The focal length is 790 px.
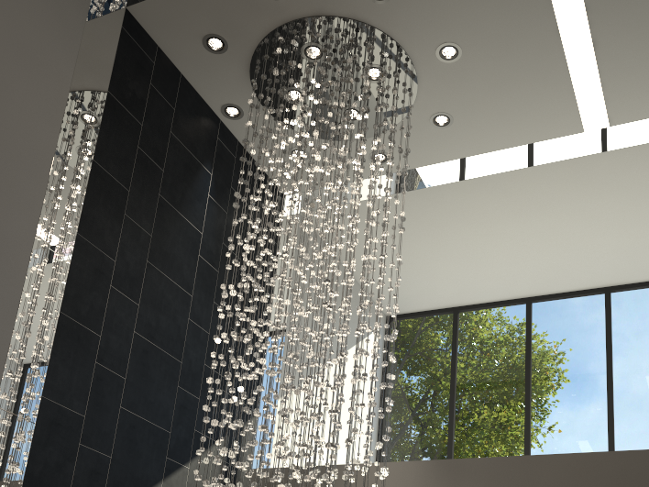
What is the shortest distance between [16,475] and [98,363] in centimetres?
99

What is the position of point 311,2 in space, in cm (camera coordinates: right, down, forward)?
(-8, -160, 600)

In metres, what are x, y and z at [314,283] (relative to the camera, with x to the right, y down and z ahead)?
(-0.06, 0.26, 5.11)

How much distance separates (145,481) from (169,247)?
1.77 m

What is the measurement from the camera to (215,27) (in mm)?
6284

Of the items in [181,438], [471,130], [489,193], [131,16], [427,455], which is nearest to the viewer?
[181,438]

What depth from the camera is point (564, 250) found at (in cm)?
826

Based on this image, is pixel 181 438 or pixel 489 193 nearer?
pixel 181 438

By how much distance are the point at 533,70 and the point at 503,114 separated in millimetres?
498

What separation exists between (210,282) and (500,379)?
3864 mm

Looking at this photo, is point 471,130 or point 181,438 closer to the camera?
point 181,438

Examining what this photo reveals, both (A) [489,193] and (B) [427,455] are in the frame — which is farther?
(B) [427,455]

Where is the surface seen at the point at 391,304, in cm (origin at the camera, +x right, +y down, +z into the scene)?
(81, 73, 961)

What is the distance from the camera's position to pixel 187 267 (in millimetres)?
6261

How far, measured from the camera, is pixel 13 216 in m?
4.81

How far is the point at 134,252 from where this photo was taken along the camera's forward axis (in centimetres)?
572

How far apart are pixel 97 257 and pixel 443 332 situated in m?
5.06

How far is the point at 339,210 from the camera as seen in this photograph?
5.43 metres

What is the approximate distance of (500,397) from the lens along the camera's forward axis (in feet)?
28.4

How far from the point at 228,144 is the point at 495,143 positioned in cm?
226

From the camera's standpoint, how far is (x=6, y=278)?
465cm

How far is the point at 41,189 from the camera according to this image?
506cm

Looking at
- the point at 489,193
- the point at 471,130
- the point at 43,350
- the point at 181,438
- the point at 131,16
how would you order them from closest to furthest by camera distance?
1. the point at 43,350
2. the point at 181,438
3. the point at 131,16
4. the point at 471,130
5. the point at 489,193
